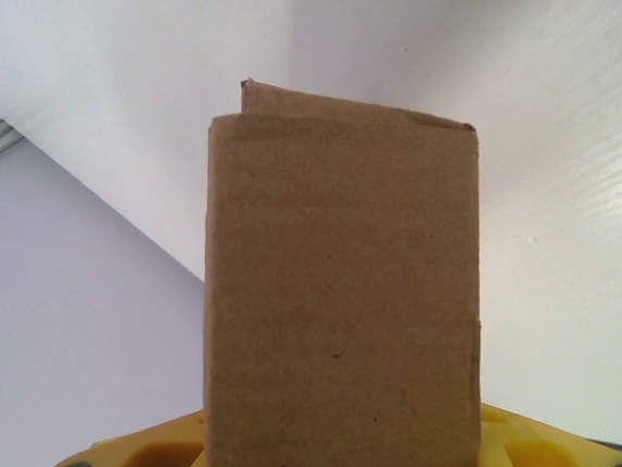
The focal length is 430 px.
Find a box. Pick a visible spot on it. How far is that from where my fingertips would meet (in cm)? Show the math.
Where the fingertips would meet: pixel (354, 421), depth ≈ 9.4 cm
Box: pixel (342, 304), depth ≈ 5.9 cm
Ahead = object depth - fingertip depth = 5.9 - 9.4 = -3.5 cm
Right of the fingertips ≈ -0.2 cm
Down from the fingertips ≈ -2.9 cm
Total distance = √(ahead² + right² + down²) = √((-3.5)² + (-0.2)² + (-2.9)²) = 4.5 cm
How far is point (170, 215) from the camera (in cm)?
49.9
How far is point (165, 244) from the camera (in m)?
0.652
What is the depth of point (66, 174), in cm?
69.8
